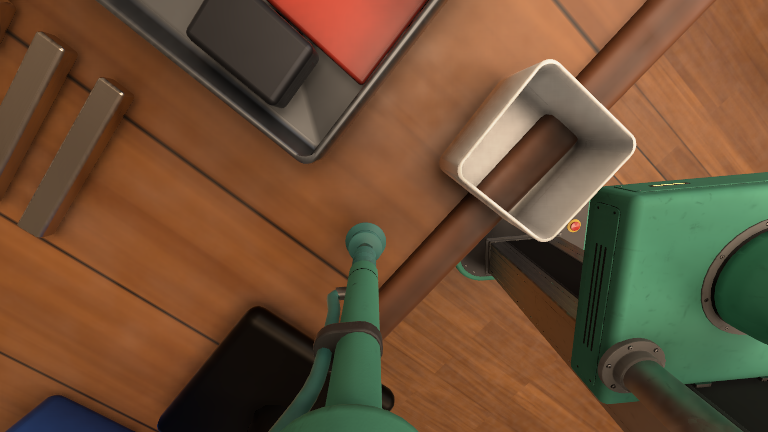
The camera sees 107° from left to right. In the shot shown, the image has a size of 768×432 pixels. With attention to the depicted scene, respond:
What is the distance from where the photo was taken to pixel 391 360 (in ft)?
4.770

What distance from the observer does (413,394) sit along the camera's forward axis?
1519mm

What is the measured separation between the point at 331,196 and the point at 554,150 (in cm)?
19.2

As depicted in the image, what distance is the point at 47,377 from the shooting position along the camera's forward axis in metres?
0.290

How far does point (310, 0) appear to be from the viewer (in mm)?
198

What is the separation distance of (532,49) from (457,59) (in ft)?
0.195

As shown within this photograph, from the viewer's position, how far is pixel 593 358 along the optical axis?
1.413ft

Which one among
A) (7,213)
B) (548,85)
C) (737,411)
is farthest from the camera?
(737,411)

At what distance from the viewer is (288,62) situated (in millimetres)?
189

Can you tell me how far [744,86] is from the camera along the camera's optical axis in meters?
1.151

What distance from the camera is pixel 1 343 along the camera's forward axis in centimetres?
27.8

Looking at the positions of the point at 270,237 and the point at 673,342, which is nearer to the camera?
the point at 270,237

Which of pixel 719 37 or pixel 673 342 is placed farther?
pixel 719 37

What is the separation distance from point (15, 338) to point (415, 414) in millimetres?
1689

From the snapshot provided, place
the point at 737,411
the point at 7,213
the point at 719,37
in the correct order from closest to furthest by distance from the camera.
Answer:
the point at 7,213
the point at 737,411
the point at 719,37

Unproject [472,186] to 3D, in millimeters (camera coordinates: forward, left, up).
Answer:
(191, -59, 20)

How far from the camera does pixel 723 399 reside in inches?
15.59

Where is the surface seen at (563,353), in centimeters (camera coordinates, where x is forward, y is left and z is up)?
(62.7, -39.5, -30.3)

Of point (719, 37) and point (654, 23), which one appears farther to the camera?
point (719, 37)

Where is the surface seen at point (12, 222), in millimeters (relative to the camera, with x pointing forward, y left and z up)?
(246, 321, -6)

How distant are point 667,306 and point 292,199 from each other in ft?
1.622

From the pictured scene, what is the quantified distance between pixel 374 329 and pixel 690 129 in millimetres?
1724

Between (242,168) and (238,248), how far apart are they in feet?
0.241
